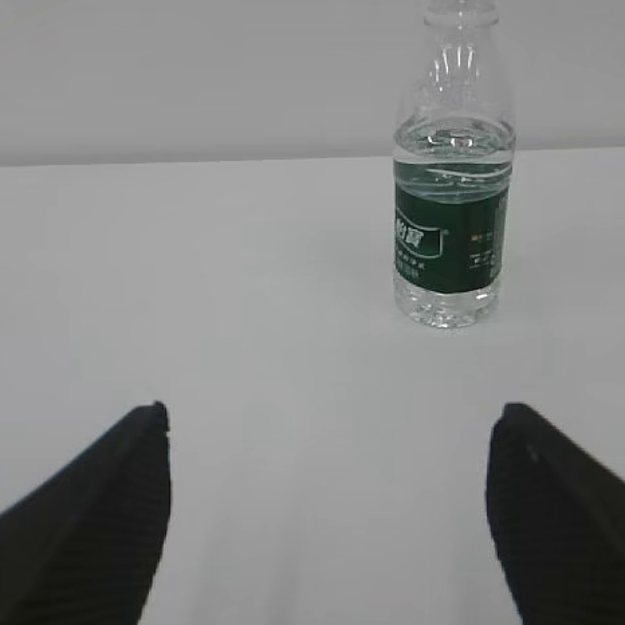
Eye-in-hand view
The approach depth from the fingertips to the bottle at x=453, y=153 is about 0.208 metres.
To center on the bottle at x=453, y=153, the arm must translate right.
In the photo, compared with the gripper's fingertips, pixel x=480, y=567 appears lower.
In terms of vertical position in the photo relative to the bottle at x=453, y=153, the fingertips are further down.
